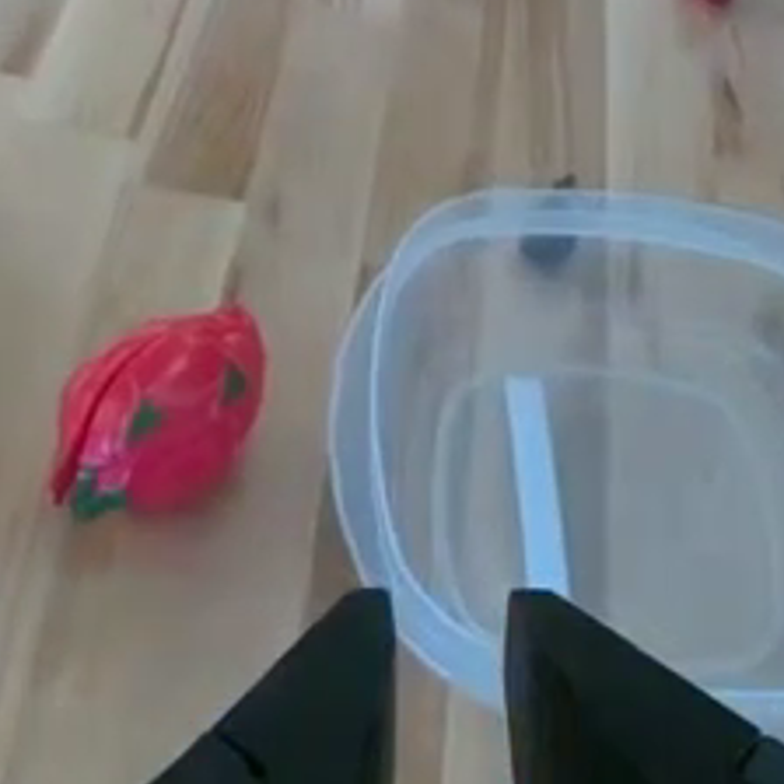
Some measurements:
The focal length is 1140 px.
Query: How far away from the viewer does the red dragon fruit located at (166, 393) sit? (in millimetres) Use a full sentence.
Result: The distance between the lens and the red dragon fruit located at (166, 393) is 302 mm.
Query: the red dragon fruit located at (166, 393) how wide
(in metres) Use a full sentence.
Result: The width of the red dragon fruit located at (166, 393) is 0.055 m.
